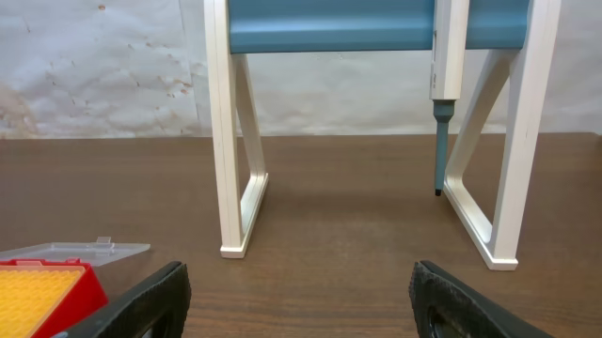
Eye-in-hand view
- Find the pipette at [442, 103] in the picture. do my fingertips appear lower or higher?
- Lower
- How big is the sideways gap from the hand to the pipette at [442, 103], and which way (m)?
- 0.118 meters to the right
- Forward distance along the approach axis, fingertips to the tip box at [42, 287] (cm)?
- 9.6 centimeters
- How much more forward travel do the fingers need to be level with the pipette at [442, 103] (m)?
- 0.187 meters
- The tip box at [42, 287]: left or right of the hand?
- Left
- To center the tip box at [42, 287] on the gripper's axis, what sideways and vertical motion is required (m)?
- 0.210 meters to the left; 0.127 meters down
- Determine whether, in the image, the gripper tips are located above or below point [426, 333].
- Above
